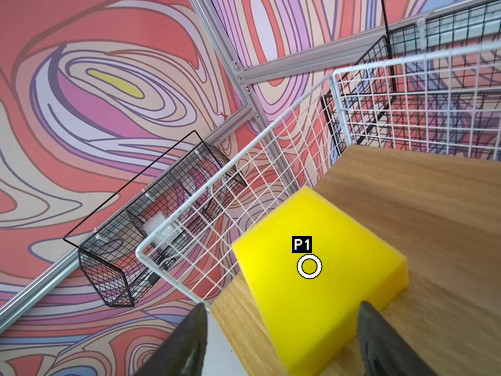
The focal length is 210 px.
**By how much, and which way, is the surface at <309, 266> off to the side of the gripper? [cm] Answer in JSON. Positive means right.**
{"right_cm": 1.8}

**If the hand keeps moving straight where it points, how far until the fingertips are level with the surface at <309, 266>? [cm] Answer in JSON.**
{"estimate_cm": 2.6}

